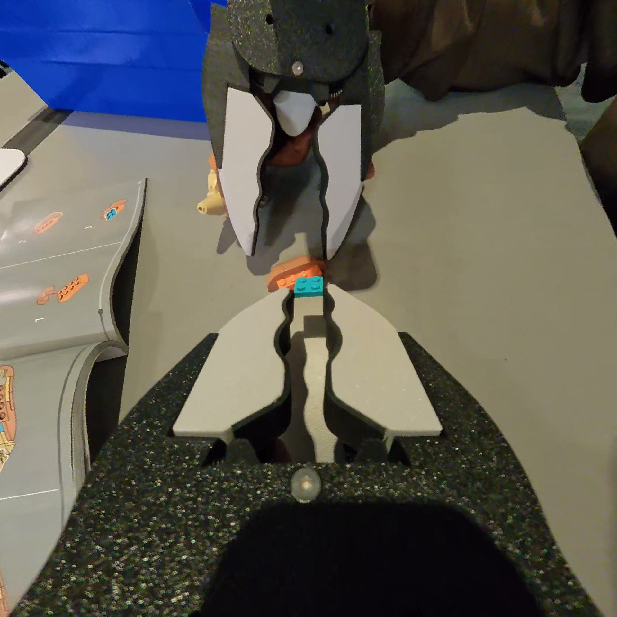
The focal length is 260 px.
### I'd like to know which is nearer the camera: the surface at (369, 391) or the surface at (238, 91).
surface at (369, 391)

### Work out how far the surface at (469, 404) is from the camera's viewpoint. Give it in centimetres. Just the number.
6.9

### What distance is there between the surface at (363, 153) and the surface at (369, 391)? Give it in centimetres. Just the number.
14.9

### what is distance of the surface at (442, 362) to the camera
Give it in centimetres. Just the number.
15.8

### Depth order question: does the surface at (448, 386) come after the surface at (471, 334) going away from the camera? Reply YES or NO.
NO

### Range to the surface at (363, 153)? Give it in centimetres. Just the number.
16.0

